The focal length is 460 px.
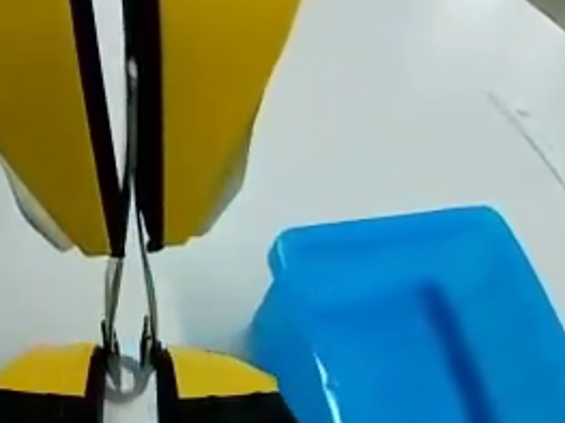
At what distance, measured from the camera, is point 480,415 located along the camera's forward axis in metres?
0.185

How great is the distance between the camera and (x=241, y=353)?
0.178 m

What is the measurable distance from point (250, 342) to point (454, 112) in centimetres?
27.9

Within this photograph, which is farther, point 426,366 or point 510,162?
point 510,162

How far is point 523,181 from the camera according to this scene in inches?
13.08

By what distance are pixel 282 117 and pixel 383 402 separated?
0.606 ft

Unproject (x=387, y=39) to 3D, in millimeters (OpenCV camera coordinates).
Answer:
(115, -165, 431)

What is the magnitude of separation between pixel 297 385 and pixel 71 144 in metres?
0.118

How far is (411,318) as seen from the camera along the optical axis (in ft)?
0.696

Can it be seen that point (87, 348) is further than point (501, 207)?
No

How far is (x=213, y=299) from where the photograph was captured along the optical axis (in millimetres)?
190

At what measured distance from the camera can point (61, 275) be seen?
0.172m

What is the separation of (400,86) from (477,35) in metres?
0.277

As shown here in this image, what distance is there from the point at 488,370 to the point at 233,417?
0.163m

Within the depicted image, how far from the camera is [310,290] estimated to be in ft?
0.606

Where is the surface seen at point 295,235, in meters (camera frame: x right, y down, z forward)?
(0.005, 0.008, 0.155)

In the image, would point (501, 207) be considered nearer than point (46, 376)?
No

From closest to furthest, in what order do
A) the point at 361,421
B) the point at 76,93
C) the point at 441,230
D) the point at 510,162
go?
the point at 76,93 → the point at 361,421 → the point at 441,230 → the point at 510,162

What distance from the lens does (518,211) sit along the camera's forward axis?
0.997 ft

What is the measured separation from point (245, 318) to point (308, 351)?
59 mm

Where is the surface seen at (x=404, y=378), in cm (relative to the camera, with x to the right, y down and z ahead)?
(5.9, 7.4, 19.0)

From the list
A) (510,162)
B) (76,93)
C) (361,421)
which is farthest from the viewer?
(510,162)

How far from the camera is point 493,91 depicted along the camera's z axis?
0.430 meters
